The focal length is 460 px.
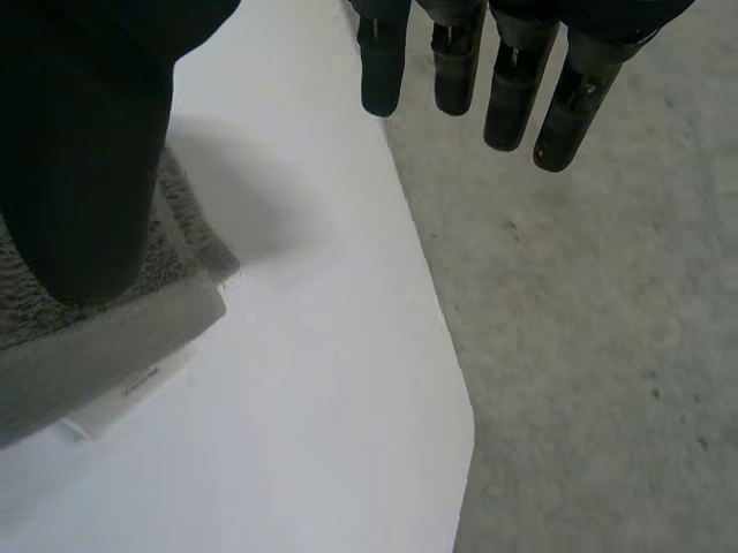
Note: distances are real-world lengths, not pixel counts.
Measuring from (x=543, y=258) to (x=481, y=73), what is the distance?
0.716 feet

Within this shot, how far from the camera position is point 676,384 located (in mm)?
503

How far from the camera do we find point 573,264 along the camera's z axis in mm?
510

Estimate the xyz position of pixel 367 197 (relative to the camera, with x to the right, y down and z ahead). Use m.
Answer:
(0.002, -0.079, 0.480)

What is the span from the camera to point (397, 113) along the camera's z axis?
1.759 ft

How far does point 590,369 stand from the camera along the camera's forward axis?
1.744ft

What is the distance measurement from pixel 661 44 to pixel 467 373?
0.41 m

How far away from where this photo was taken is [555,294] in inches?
20.70

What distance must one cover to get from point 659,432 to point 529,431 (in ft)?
0.47

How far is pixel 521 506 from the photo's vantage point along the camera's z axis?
60.7 centimetres

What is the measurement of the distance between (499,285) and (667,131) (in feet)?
0.76

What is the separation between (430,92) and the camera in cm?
51.8

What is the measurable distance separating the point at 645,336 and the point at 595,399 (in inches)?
3.73

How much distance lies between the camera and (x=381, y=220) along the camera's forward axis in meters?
0.49

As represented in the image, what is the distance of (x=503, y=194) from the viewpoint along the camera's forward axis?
0.52 metres

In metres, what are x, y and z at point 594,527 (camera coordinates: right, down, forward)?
(0.294, 0.327, 0.577)

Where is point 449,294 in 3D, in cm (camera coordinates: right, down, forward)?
(10.5, 2.7, 56.9)

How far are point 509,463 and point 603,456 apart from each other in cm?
11.5
